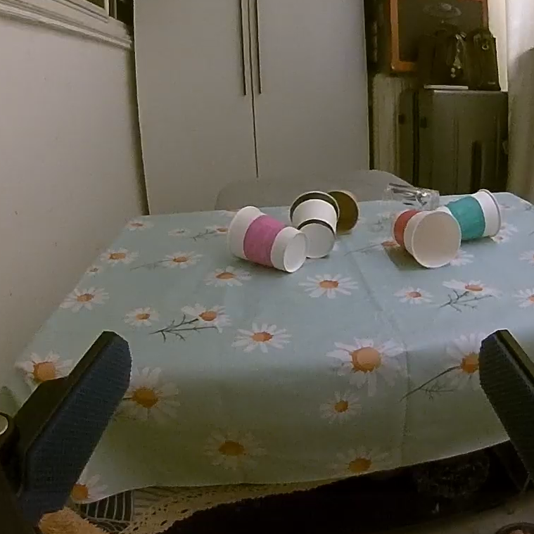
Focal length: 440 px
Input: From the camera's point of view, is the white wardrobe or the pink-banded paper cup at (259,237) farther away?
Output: The white wardrobe.
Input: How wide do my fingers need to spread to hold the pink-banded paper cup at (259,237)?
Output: Approx. 2.3 inches.
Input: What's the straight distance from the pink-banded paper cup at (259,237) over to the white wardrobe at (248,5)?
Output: Approx. 57.6 inches.
